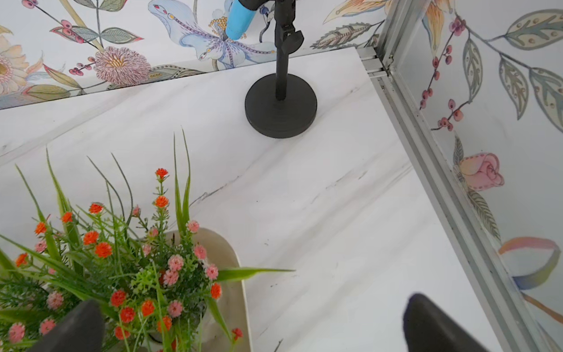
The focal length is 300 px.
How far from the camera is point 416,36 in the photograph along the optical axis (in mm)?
501

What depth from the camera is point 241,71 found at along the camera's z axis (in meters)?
0.50

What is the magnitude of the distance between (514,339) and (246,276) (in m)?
0.34

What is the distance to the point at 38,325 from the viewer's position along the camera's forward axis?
188 mm

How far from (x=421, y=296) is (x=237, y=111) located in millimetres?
407

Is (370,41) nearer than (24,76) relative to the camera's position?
No

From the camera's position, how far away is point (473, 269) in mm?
399

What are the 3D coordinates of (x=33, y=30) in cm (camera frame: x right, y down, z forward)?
(-35.1, -19.1, 37.3)

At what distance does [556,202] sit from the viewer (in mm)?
345

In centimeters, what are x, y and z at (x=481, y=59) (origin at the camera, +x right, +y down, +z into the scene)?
(24.6, -13.7, 39.4)

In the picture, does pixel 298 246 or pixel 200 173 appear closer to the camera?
pixel 298 246

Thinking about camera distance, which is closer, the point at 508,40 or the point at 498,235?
the point at 508,40

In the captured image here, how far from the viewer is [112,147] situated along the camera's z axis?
43.0 centimetres

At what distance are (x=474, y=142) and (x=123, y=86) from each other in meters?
0.55

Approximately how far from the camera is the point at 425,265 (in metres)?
0.38

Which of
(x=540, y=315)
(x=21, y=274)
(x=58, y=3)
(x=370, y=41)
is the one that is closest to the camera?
(x=21, y=274)

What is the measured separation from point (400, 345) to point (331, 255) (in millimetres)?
105

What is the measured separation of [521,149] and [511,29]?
0.12 m

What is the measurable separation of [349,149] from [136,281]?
1.085ft

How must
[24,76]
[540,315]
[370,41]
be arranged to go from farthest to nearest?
[370,41] > [24,76] > [540,315]

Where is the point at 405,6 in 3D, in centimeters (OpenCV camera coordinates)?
(18.7, -24.4, 46.6)

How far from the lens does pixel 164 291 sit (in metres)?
0.20

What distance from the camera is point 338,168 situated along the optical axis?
16.84 inches
